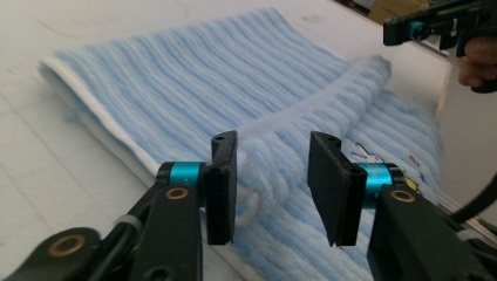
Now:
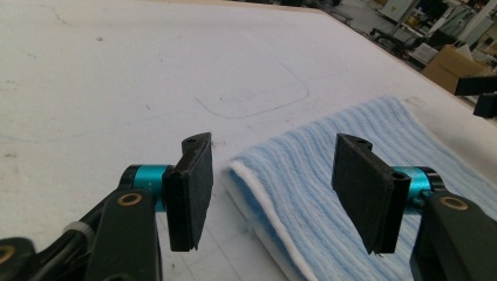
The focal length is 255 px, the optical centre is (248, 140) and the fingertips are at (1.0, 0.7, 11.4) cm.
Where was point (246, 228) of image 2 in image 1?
[72, 118]
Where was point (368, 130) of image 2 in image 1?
[237, 35]
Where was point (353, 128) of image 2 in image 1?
[218, 34]
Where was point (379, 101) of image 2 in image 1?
[256, 12]
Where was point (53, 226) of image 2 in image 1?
out of view
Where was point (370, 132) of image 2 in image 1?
[240, 37]
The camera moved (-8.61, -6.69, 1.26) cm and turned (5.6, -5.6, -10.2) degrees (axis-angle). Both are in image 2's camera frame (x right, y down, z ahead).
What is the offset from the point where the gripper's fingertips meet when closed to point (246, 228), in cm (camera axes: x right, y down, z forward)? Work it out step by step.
In image 1: (72, 118)
Lens distortion: small
Corrected for the turn = (72, 118) rotated by (-5.6, 5.6, 10.2) degrees = (112, 117)
Shift in x = 112 - 246 = -134 px
Pixels from centre = 112 - 248 = -136 px
Depth = (focal length * move right - pixels from centre * move ahead) / shift = (255 * (-8.61) - (-136) * 1.26) / (-134) = (-2195.55 - (-171.36)) / (-134) = -2024.19 / (-134) = 15.1 cm
Right of the camera = (x - centre x) * depth / focal length = (246 - 248) * 15.1 / 255 = -0.1 cm
Down from the camera = (y - centre y) * depth / focal length = (228 - 140) * 15.1 / 255 = 5.2 cm
From the fingertips = (right, down, depth) - fingertips = (-0.1, 5.2, 15.1) - (1.0, 0.7, 11.4) = (-1.1, 4.5, 3.7) cm
Between the fingers? no
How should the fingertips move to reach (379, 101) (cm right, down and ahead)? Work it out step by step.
In image 1: (256, 12)
Lens distortion: small
Corrected for the turn = (256, 12) rotated by (-5.6, 5.6, 10.2) degrees = (300, 46)
Shift in x = 300 - 379 = -79 px
Pixels from centre = 300 - 248 = 52 px
Depth = (focal length * move right - pixels from centre * move ahead) / shift = (255 * (-8.61) - 52 * 1.26) / (-79) = (-2195.55 - 65.52) / (-79) = -2261.07 / (-79) = 28.6 cm
Right of the camera = (x - centre x) * depth / focal length = (379 - 248) * 28.6 / 255 = 14.7 cm
Down from the camera = (y - centre y) * depth / focal length = (101 - 140) * 28.6 / 255 = -4.4 cm
From the fingertips = (right, down, depth) - fingertips = (14.7, -4.4, 28.6) - (1.0, 0.7, 11.4) = (13.7, -5.1, 17.2) cm
Between the fingers? no
